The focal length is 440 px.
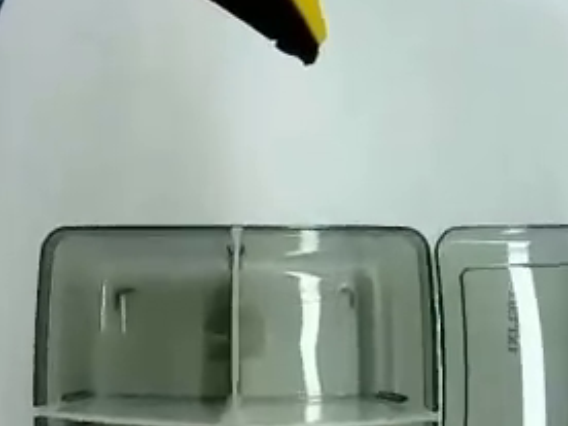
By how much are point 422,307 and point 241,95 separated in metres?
0.12

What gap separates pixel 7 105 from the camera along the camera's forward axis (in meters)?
0.18

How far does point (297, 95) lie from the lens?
0.20m

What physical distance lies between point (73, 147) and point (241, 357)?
0.12 meters

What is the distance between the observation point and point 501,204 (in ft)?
0.63

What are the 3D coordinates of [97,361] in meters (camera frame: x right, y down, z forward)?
(-0.070, 0.055, 0.146)

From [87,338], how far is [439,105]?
0.632 feet

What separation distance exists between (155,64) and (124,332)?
125mm

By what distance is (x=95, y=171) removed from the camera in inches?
6.78

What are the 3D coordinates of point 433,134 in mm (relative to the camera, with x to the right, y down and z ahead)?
(72, -39, 199)

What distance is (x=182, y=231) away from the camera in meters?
0.12

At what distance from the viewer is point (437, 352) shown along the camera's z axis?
4.56 inches

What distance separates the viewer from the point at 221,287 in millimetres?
161

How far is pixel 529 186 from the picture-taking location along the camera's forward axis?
198 millimetres

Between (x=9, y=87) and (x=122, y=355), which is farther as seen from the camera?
(x=9, y=87)

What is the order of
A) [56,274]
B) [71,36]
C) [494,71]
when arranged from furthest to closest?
[494,71] > [71,36] > [56,274]

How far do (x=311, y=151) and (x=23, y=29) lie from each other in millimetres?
173

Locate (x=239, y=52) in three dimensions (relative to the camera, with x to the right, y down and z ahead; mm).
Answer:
(-19, -79, 201)

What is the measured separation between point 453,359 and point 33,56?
0.23m

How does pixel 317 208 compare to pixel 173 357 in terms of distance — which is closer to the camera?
pixel 173 357

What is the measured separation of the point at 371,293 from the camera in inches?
6.30

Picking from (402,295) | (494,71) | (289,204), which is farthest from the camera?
(494,71)

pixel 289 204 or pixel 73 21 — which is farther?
pixel 73 21
